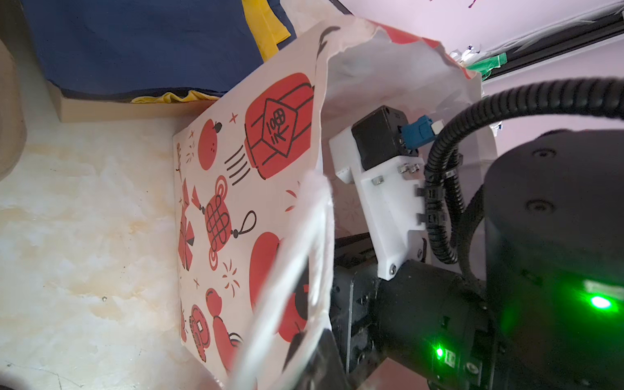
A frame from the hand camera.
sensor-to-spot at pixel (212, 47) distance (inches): 11.0
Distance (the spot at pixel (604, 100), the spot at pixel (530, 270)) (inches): 1.8
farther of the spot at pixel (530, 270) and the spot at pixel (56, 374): spot at pixel (56, 374)
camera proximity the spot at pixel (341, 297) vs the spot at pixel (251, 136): spot at pixel (341, 297)
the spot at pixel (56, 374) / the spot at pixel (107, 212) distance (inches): 5.0
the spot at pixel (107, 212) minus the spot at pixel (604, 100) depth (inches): 7.1
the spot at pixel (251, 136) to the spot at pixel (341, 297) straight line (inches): 4.0
